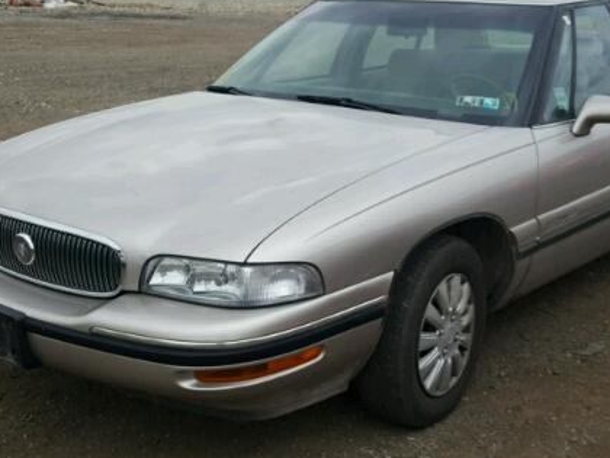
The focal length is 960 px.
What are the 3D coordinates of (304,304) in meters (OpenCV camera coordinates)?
(0.00, 0.23, 2.92)

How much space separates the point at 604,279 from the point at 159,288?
122 inches

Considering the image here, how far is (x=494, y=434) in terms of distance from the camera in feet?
11.6

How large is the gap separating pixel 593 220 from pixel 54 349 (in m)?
2.46

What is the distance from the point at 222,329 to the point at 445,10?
2252mm

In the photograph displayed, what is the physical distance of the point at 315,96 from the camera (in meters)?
4.34

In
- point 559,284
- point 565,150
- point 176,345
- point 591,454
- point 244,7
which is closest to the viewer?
point 176,345

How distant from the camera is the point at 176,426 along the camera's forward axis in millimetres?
3579

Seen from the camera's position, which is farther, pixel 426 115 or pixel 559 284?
pixel 559 284

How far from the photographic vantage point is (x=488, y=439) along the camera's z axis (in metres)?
3.49

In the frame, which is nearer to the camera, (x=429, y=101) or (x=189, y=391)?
(x=189, y=391)

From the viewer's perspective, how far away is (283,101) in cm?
436

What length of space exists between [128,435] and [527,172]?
183 cm

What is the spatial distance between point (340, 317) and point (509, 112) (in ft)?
4.62

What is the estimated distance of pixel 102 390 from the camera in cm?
386

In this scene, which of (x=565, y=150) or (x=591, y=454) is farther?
(x=565, y=150)

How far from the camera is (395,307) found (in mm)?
3286

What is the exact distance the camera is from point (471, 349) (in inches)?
145

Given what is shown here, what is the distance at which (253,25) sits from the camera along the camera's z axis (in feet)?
76.2

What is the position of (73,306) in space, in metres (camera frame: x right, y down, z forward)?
(-0.74, 0.24, 3.09)

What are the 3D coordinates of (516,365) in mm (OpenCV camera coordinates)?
(914, 590, 4128)

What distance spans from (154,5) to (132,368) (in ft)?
94.0

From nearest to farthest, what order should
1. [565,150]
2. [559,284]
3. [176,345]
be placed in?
[176,345] < [565,150] < [559,284]
